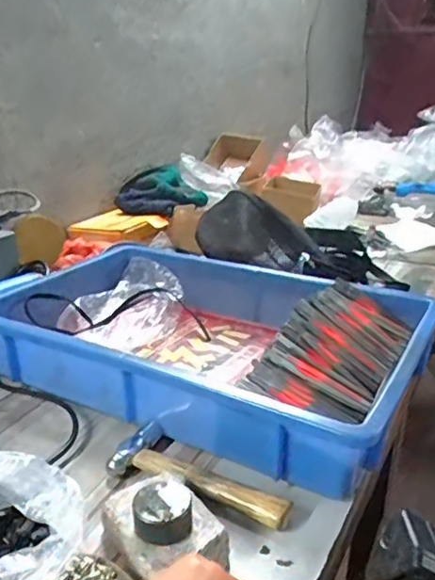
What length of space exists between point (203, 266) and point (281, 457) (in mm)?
362

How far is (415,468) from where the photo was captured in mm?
1521

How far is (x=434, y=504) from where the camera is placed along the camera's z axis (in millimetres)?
1489

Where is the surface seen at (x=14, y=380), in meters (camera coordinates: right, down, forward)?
(-0.212, 0.095, 0.574)

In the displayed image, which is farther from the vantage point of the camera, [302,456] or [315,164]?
[315,164]

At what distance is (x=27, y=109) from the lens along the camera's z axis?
88.8 cm

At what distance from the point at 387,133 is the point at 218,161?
0.87 metres

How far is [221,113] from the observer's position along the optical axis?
1.37 meters

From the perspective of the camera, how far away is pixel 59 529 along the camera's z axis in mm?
356

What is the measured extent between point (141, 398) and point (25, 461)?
141 millimetres

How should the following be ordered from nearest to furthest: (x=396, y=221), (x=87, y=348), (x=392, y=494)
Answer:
(x=87, y=348) < (x=396, y=221) < (x=392, y=494)

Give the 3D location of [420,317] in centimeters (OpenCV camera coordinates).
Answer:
(22.1, 3.1, 61.5)

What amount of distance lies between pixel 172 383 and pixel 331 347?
6.01 inches

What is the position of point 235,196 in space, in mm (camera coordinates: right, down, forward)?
(28, -146, 883)

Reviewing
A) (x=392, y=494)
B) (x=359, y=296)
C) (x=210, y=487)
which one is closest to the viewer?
(x=210, y=487)

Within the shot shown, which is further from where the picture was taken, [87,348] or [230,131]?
[230,131]

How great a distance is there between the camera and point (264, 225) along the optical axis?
0.83m

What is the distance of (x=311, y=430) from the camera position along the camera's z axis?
0.40 metres

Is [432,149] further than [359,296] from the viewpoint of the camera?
Yes

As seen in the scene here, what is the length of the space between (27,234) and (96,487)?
465mm

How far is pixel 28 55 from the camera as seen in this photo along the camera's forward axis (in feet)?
2.84

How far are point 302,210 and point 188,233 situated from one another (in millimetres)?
315

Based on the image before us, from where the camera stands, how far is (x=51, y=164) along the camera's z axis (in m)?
0.94
